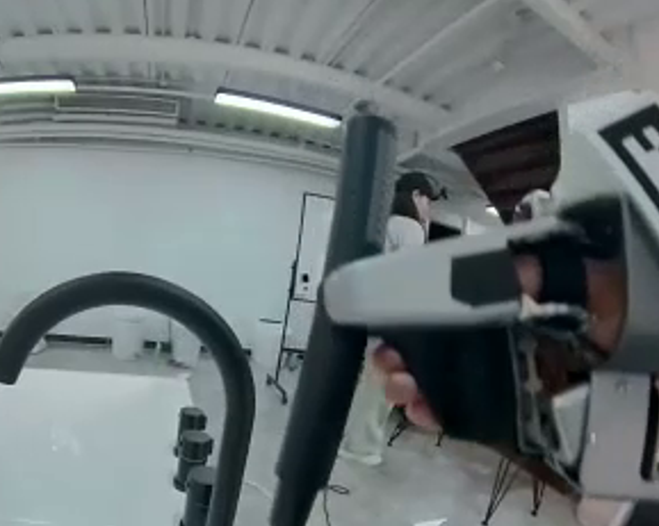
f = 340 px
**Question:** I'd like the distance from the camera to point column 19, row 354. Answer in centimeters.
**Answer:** ~15.6 centimeters

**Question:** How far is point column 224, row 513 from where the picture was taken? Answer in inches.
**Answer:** ~8.7 inches

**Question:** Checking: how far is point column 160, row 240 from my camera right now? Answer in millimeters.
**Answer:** ~3783 millimeters

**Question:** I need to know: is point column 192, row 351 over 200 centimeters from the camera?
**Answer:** yes

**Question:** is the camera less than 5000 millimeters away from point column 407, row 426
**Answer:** yes

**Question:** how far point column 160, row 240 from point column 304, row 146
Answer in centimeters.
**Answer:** ~213.7 centimeters

